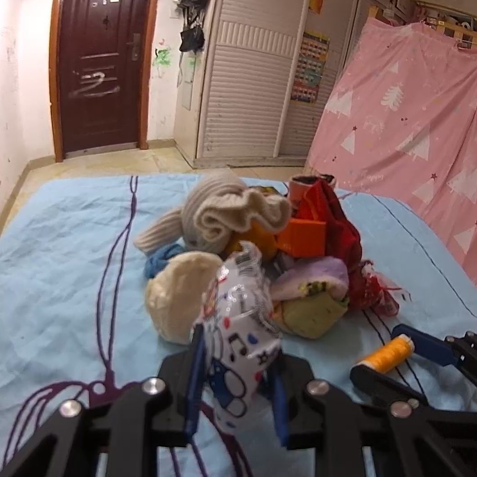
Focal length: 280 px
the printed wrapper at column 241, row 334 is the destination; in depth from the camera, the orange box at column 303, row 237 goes closer
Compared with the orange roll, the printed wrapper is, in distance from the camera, closer.
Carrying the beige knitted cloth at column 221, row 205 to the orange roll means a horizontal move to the right in the frame.
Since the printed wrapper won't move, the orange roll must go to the left in the image to meet it.
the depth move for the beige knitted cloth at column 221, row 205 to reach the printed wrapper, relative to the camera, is closer
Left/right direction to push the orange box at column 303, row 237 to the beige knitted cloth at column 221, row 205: left.
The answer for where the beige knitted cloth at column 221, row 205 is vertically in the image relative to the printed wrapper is up.
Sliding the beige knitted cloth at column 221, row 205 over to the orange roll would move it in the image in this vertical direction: down.
